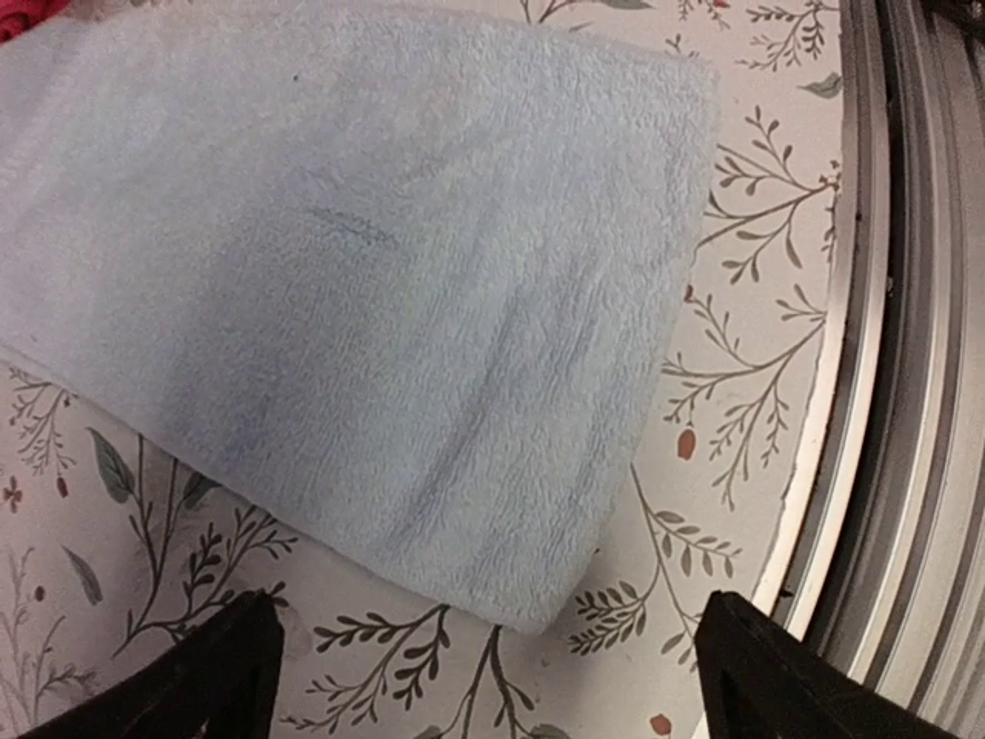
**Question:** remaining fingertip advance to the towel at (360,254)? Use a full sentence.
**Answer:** In the pointing direction, the distance still to close between the jaws and the towel at (360,254) is 3.3 inches.

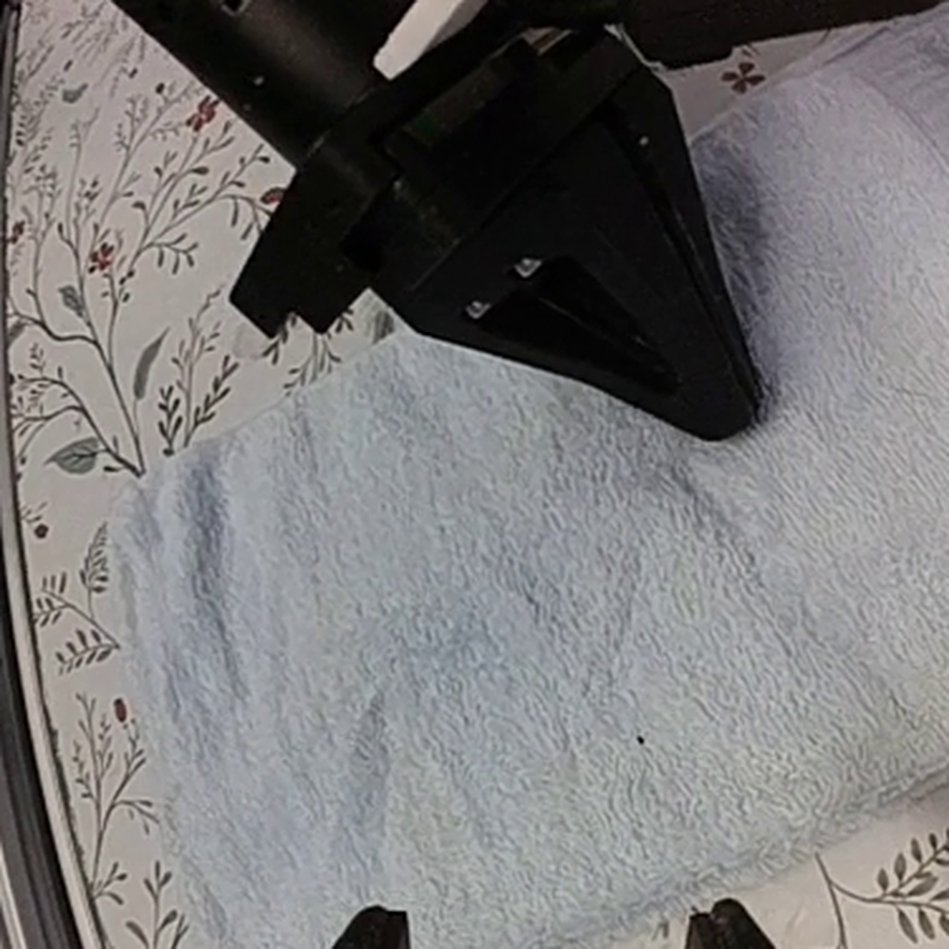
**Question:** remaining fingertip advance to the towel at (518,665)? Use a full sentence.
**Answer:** In the pointing direction, the distance still to close between the jaws and the towel at (518,665) is 4.0 inches.

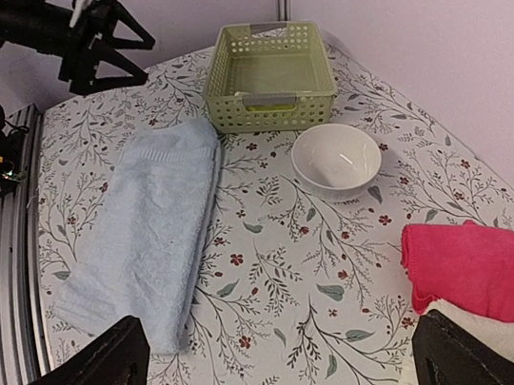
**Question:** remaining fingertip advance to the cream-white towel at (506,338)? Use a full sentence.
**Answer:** In the pointing direction, the distance still to close between the jaws and the cream-white towel at (506,338) is 3.4 inches.

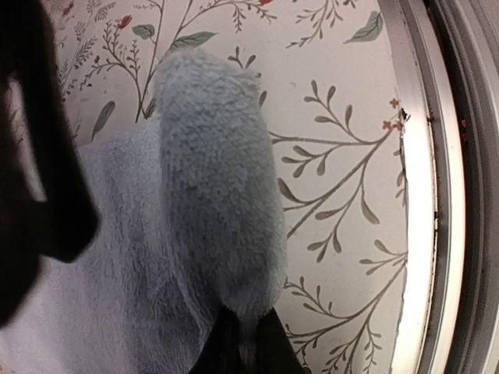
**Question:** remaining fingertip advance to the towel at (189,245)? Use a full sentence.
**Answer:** In the pointing direction, the distance still to close between the jaws and the towel at (189,245) is 0.4 inches.

